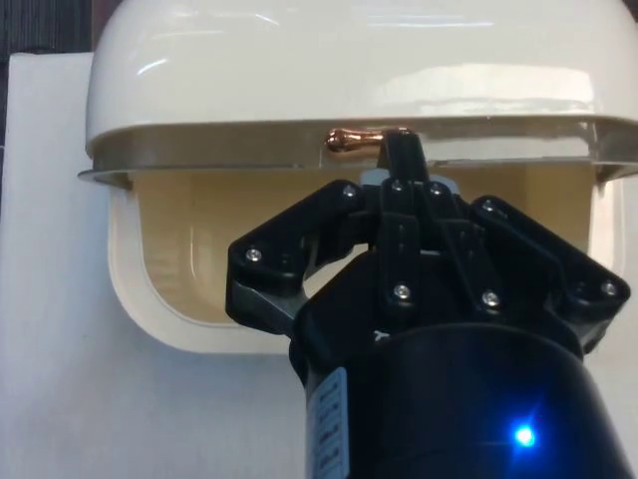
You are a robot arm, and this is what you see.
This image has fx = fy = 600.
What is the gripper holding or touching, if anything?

The gripper appears to be touching the shiny copper-coloured handle.

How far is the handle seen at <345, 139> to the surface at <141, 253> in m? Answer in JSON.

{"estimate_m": 0.177}

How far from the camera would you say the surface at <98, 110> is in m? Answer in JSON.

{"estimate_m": 0.302}

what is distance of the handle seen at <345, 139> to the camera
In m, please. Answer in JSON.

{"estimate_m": 0.297}

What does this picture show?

A black robotic gripper with a glowing blue light reaches toward a cream-coloured bin with a rounded lid that is partly open, resting on a white surface.

